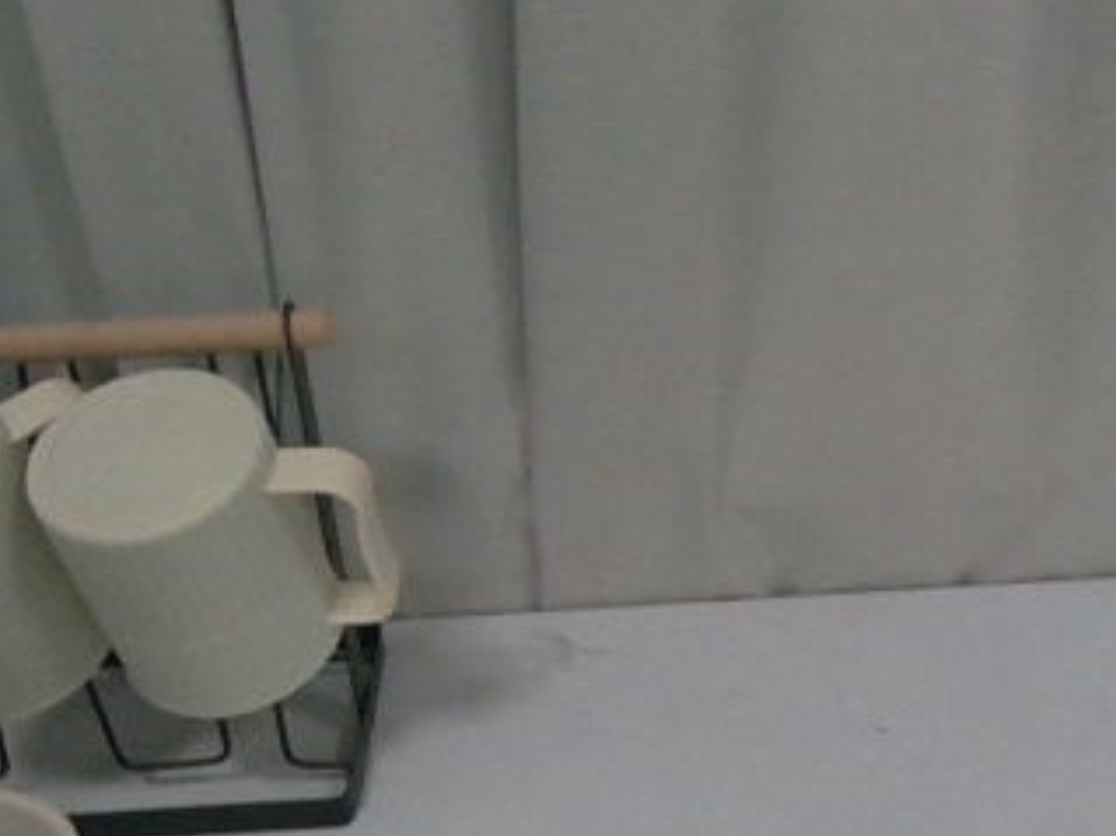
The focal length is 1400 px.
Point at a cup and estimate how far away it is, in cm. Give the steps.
Location: (162, 487)
Endpoints: (132, 374), (309, 676)
Apparent size = √((309 − 132)² + (676 − 374)²) = 350 px
Actual size ≈ 11.7 cm
Depth = focal length × actual size ÷ apparent size = 1400 × 11.7 ÷ 350 = 46.8 cm
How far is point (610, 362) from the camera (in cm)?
57.2
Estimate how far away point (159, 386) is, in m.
0.450
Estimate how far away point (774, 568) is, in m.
0.652
